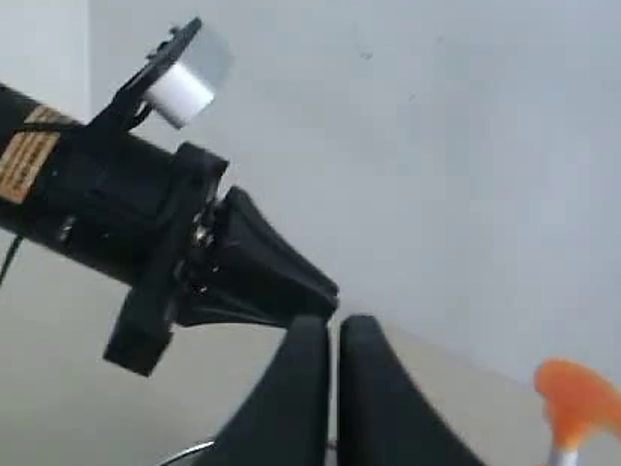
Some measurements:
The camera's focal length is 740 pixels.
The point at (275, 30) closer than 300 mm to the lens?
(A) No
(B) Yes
(A) No
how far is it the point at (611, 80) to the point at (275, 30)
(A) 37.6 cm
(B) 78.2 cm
(A) 37.6 cm
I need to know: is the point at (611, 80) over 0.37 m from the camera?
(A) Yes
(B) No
(A) Yes
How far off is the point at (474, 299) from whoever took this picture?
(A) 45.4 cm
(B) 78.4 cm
(B) 78.4 cm
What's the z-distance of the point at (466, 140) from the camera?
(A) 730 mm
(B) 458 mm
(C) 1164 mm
(A) 730 mm
